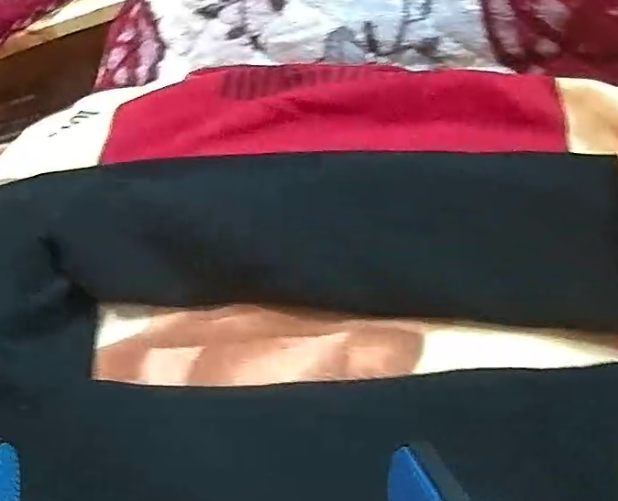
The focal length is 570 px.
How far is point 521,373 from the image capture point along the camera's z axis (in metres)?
0.212

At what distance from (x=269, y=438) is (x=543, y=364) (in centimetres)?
12.1

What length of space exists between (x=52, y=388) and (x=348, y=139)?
23.3 cm

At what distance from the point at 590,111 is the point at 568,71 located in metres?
0.096

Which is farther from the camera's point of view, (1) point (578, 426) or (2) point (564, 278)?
(2) point (564, 278)

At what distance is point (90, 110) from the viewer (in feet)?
1.454

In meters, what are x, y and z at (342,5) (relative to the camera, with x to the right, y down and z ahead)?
(0.035, -0.206, 0.448)

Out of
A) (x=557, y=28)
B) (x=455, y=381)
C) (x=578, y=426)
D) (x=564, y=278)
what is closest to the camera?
(x=578, y=426)

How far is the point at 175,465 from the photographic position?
0.199m

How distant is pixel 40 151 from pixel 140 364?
224 millimetres

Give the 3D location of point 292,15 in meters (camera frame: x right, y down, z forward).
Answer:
(-0.008, -0.203, 0.459)

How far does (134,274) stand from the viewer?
0.921ft

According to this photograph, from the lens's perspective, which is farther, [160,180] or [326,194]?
[160,180]

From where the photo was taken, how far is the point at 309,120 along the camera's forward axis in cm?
37.1

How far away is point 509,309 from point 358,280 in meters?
0.070

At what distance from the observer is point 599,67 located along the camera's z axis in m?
0.403

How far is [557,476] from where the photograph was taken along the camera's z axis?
180 mm

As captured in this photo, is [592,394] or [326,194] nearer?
[592,394]

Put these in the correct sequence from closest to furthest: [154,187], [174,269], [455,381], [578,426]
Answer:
[578,426] < [455,381] < [174,269] < [154,187]

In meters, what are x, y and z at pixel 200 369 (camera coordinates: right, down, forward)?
(-0.049, 0.054, 0.250)

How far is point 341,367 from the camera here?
0.239 metres

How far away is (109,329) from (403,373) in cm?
15.2

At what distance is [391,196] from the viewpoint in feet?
0.932
